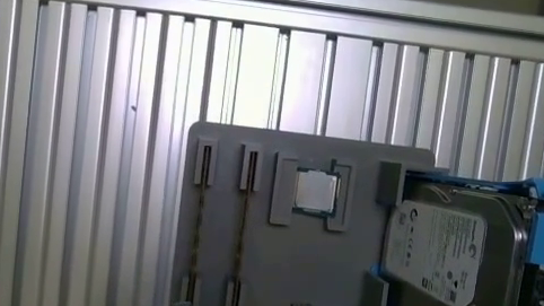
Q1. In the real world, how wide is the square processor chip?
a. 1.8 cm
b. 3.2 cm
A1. b

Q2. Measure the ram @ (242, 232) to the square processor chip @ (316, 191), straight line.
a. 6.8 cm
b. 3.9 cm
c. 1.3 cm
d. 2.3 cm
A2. a

